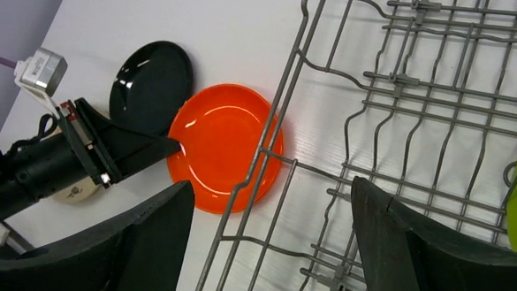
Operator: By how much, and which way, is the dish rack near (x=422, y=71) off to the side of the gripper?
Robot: right 14.6 cm
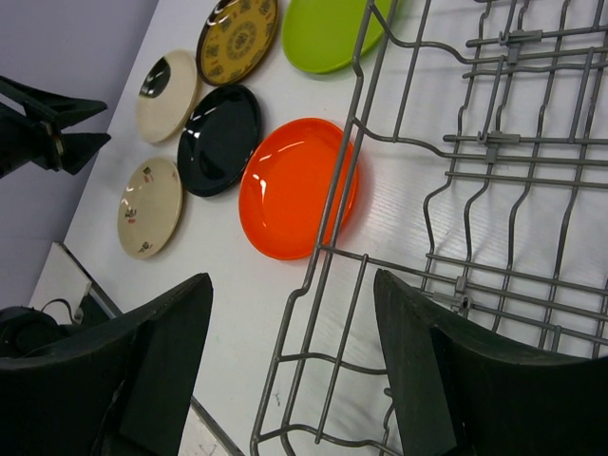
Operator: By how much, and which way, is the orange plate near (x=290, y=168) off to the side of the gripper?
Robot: left 1.1 cm
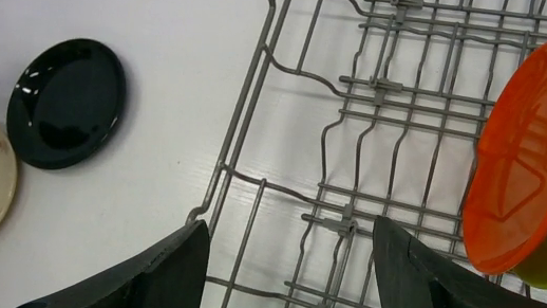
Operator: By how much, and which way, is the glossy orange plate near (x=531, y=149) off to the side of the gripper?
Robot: right 13.5 cm
